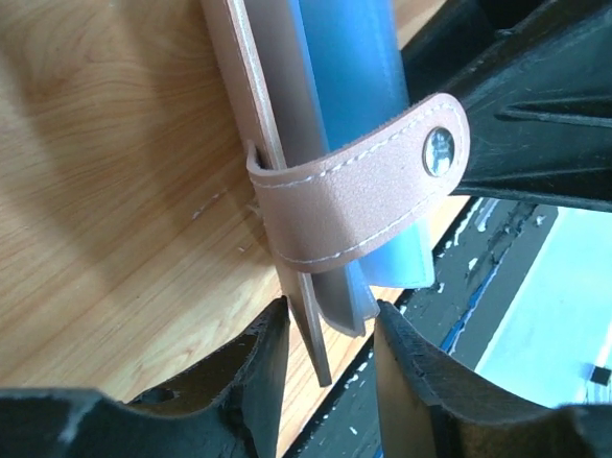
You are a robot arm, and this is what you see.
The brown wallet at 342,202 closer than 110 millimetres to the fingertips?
Yes.
